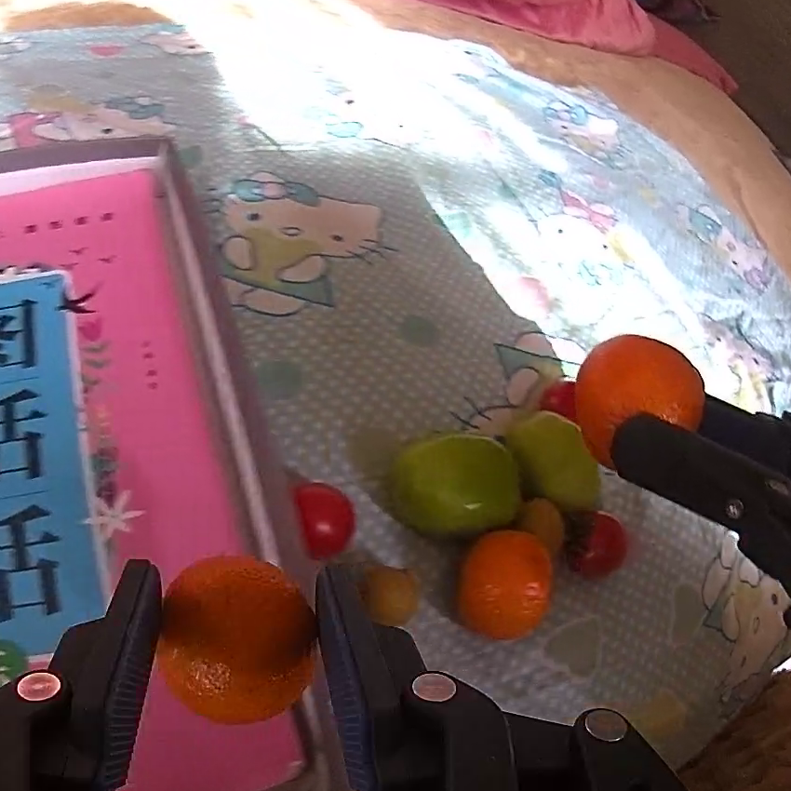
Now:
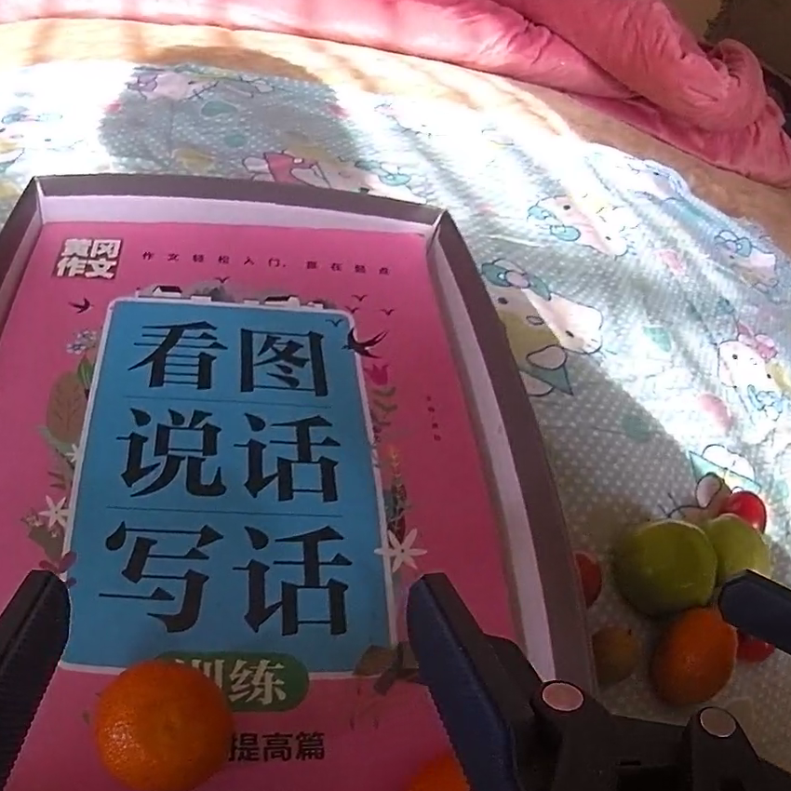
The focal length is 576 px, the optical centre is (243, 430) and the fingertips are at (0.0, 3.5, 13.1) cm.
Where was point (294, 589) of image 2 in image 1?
[5, 574]
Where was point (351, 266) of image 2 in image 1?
[71, 220]
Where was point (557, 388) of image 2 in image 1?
[313, 302]
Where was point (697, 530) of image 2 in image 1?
[486, 440]
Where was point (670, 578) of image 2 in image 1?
[453, 500]
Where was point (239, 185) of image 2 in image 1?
out of view
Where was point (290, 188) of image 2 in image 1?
[20, 151]
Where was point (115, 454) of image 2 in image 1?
out of view
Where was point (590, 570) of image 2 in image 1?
[336, 504]
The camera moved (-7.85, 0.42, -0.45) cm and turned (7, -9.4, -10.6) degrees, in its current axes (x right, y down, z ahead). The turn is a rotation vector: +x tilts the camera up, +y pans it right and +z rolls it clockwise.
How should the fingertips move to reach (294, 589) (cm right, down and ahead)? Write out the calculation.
Match in image 1: (5, 574)
Lens distortion: too large to triangulate
Estimated depth: about 19.0 cm
Right of the camera: about 1.7 cm
Down from the camera: about 5.4 cm
From the fingertips = (right, down, depth) - fingertips = (1.7, 5.4, 19.0) - (0.0, 3.5, 13.1) = (1.7, 1.9, 5.9) cm
Is that point where the fingertips would close? no
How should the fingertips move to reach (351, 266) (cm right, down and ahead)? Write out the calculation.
Match in image 1: (71, 220)
Lens distortion: too large to triangulate
Estimated depth: about 28.7 cm
Right of the camera: about 5.6 cm
Down from the camera: about -8.5 cm
From the fingertips = (right, down, depth) - fingertips = (5.6, -8.5, 28.7) - (0.0, 3.5, 13.1) = (5.6, -12.0, 15.6) cm
Is that point where the fingertips would close? no
